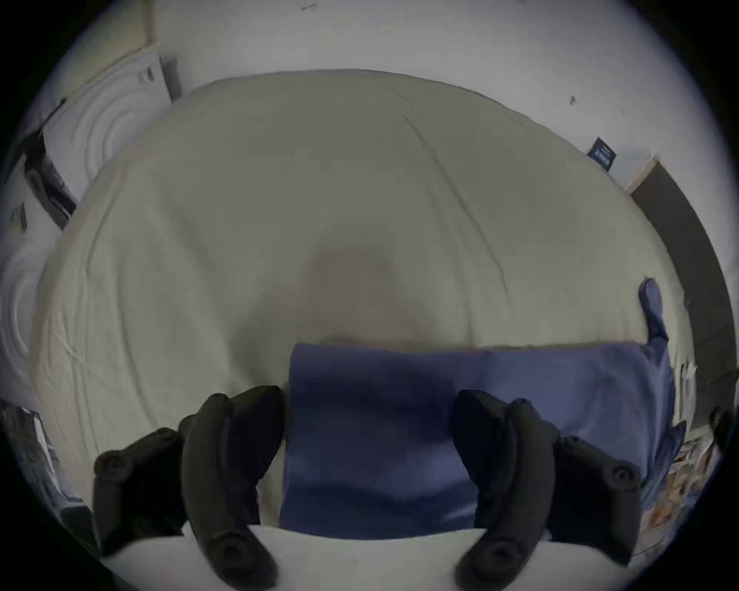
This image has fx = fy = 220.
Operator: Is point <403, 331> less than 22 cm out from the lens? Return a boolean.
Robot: True
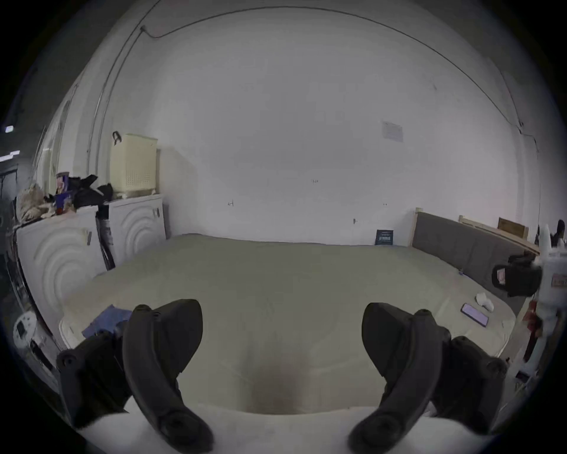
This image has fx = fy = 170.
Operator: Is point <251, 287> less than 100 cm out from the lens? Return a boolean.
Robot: True
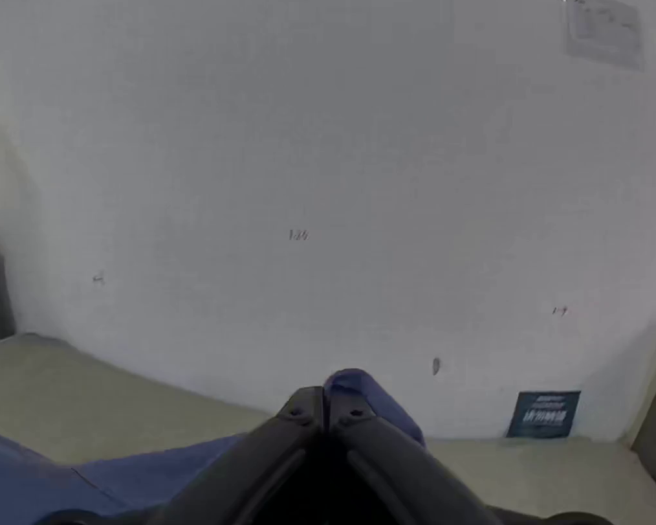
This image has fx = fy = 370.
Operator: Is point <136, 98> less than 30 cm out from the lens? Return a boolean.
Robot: False
